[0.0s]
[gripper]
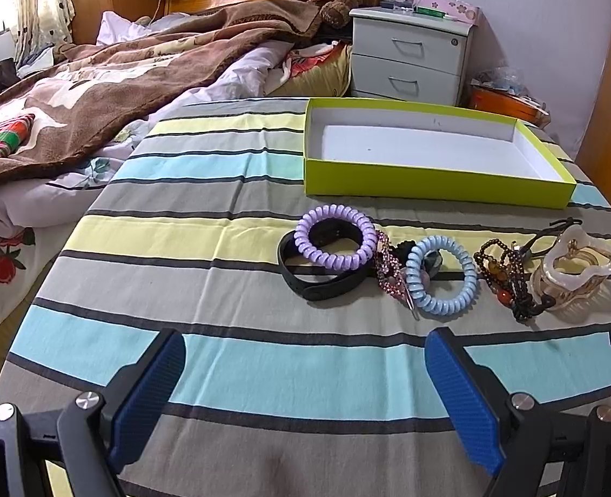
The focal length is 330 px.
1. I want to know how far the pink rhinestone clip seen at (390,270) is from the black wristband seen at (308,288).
5.3 cm
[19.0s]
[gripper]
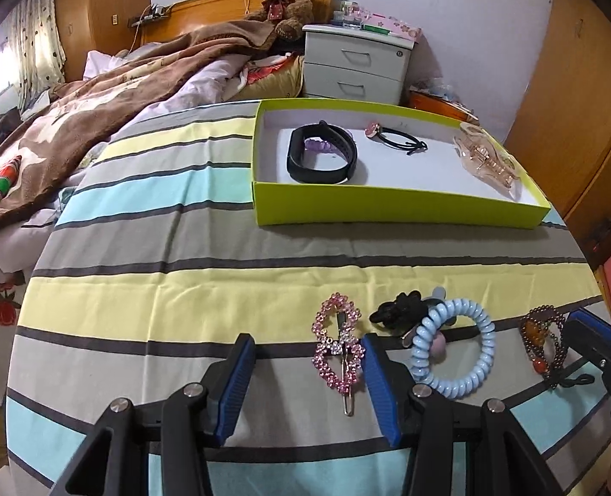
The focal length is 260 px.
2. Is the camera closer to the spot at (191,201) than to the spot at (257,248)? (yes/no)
No
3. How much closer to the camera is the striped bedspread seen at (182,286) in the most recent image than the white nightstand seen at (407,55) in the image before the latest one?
79.0 cm
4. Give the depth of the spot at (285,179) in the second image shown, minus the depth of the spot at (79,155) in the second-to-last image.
-26.0 cm
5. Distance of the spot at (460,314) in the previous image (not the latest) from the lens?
19.6 cm
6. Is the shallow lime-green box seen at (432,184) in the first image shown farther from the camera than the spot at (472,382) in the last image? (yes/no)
Yes
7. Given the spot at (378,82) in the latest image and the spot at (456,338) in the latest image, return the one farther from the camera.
The spot at (378,82) in the latest image
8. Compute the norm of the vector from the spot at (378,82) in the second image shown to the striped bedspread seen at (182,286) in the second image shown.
99.7 cm
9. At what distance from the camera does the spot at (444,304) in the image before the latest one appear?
19.2 cm
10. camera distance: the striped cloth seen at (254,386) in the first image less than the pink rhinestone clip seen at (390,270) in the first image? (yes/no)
Yes
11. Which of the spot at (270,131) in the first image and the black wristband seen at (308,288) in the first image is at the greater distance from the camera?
The spot at (270,131) in the first image
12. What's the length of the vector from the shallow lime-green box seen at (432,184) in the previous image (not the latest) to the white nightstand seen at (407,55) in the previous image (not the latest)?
91.6 cm
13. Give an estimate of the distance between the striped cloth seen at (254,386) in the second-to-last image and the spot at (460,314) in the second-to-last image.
13.4 cm
